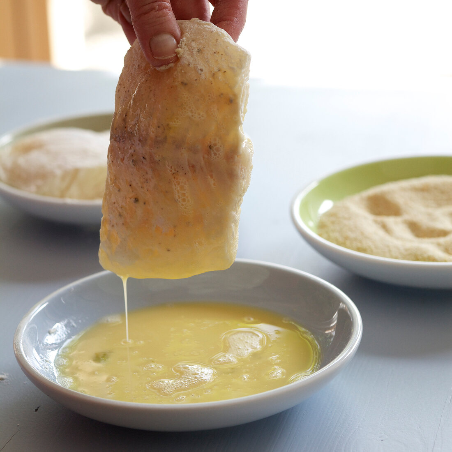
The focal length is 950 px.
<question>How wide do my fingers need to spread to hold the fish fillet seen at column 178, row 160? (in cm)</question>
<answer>6 cm.</answer>
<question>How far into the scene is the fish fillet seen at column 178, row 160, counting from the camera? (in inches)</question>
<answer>17 in.</answer>
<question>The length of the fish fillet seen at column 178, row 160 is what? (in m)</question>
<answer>0.12 m.</answer>
